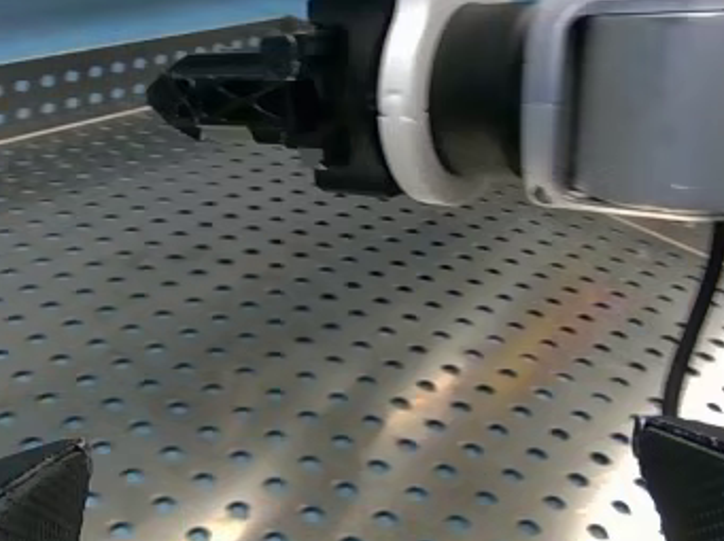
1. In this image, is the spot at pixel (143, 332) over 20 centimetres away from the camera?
yes
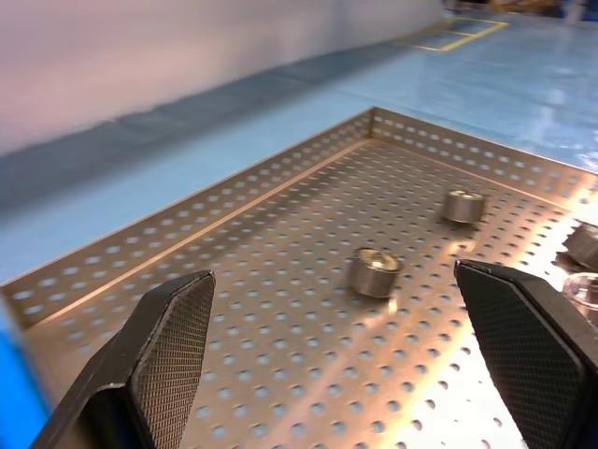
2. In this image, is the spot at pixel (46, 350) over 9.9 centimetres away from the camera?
yes
